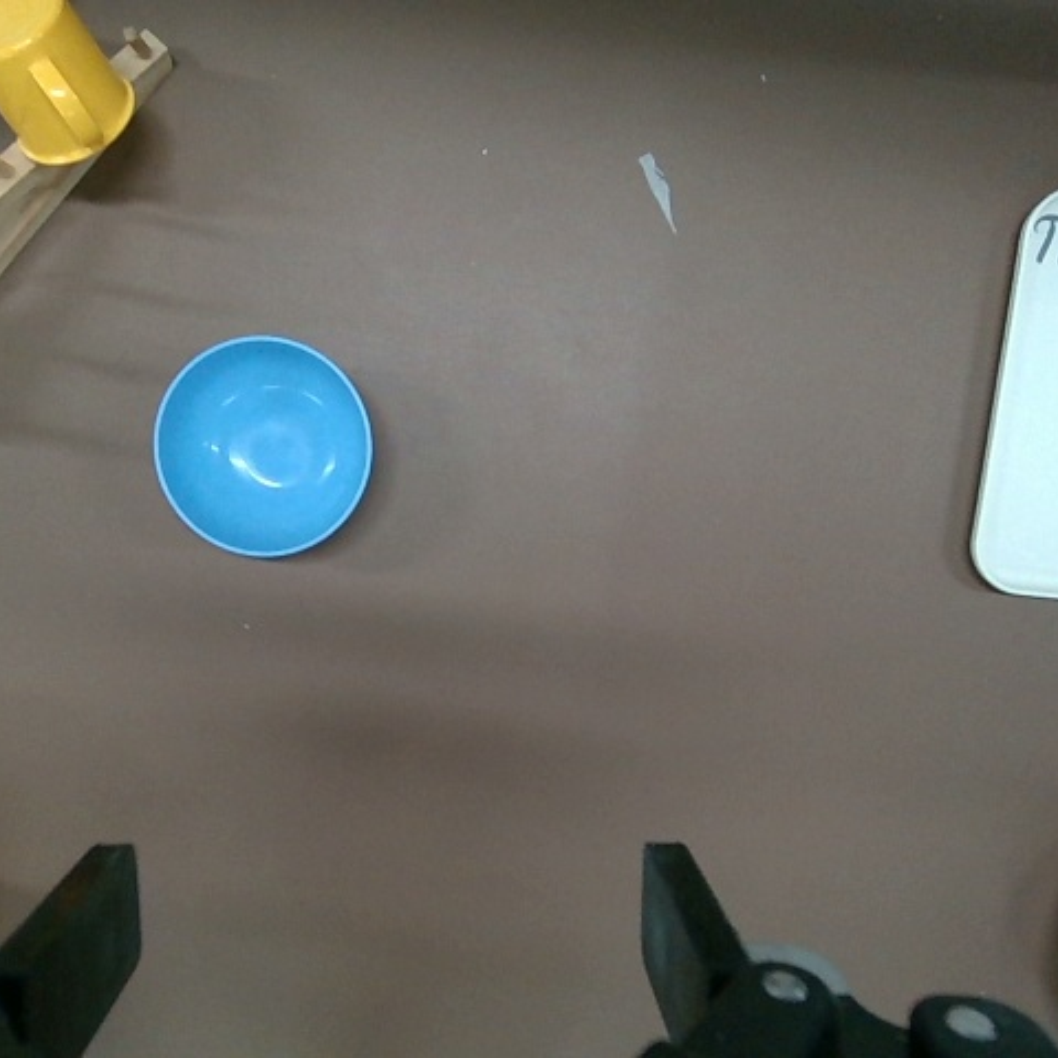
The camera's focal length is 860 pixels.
Looking at a transparency of this image from its reverse side, is the blue bowl at pixel [261, 419] to the left or right?
=> right
From which side should air be blown at the blue bowl at pixel [261, 419] to move it toward the photo's middle, left or right?
=> left
